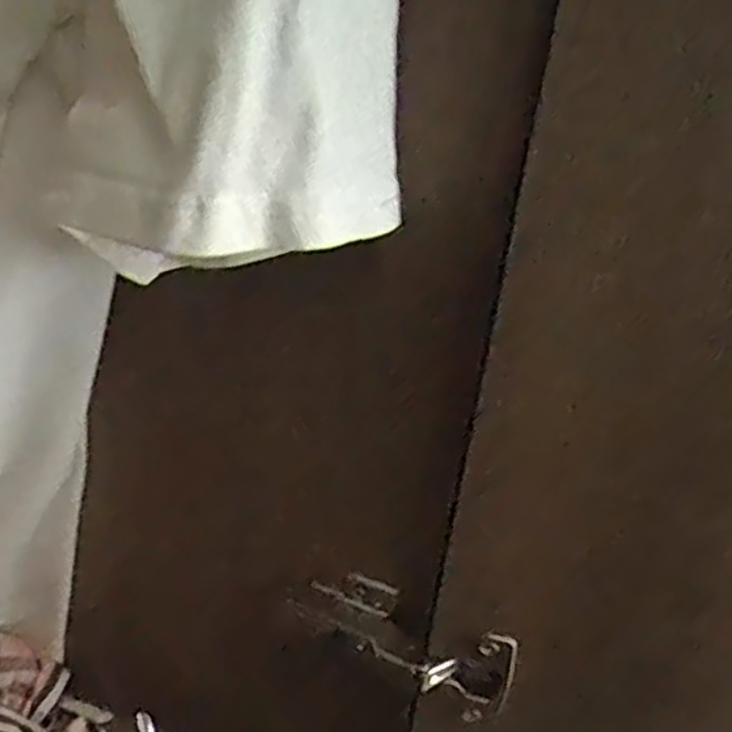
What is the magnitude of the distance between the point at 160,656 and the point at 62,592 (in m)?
0.072

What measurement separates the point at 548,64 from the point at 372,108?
0.058 metres

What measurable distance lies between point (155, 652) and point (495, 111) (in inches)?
15.28

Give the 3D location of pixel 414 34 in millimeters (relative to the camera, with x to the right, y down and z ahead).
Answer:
(18, -121, 295)

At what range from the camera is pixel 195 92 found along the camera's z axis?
0.234 meters

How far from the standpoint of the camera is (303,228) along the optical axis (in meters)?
0.256

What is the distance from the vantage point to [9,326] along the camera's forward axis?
1.126 ft

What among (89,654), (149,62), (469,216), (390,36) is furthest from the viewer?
(89,654)

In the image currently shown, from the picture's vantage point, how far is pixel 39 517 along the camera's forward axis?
45.6cm

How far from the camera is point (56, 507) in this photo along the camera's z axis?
455 millimetres

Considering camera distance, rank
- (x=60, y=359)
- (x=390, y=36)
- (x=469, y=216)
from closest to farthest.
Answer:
(x=390, y=36) → (x=469, y=216) → (x=60, y=359)

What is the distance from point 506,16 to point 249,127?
0.095 metres

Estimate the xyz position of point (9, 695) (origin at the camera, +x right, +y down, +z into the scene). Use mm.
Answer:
(-216, 200, 489)

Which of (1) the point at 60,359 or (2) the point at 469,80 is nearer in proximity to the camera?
(2) the point at 469,80

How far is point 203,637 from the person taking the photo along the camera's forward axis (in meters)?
0.475

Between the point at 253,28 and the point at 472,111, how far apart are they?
0.091 metres

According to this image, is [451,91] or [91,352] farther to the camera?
[91,352]

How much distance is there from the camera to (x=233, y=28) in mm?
227

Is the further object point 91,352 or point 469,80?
point 91,352

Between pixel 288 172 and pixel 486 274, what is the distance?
0.102m

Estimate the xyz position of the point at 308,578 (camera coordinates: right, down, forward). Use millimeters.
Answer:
(-29, 109, 412)

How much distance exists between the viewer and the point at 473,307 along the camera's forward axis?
1.077 ft

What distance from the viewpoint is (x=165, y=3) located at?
0.755 feet
